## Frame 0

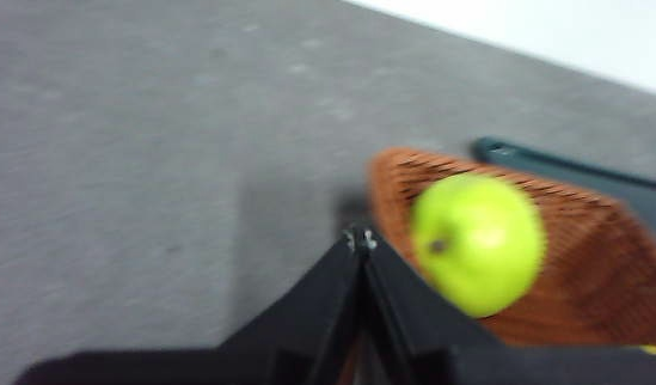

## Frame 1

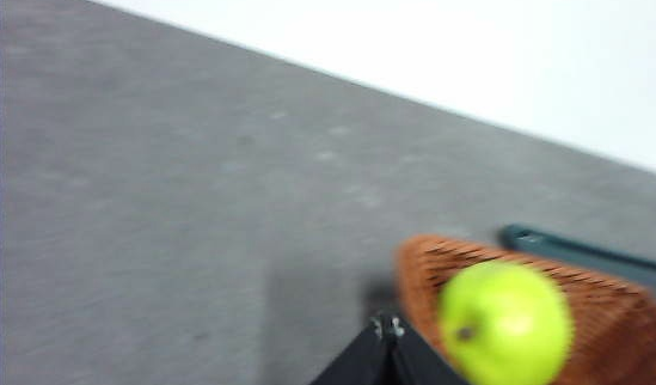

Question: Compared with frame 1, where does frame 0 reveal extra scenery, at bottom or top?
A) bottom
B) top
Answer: A) bottom

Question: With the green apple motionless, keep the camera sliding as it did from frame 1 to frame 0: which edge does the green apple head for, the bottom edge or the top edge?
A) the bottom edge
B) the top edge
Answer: B) the top edge

